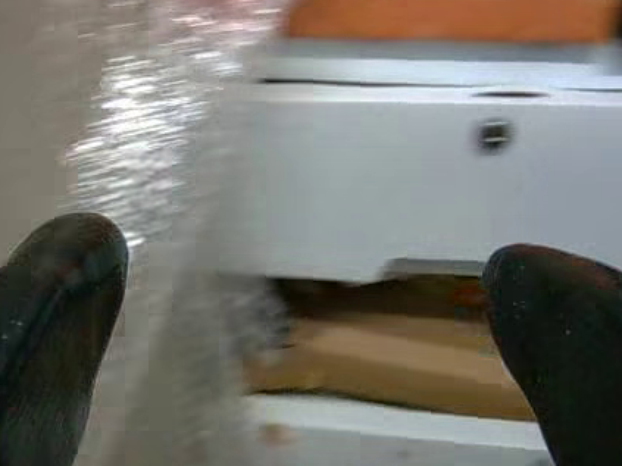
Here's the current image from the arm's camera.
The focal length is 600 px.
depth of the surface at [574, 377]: 3 in
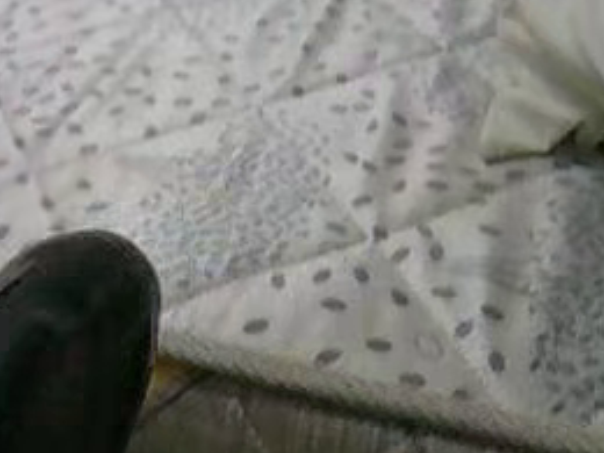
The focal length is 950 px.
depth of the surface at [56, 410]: 3 in
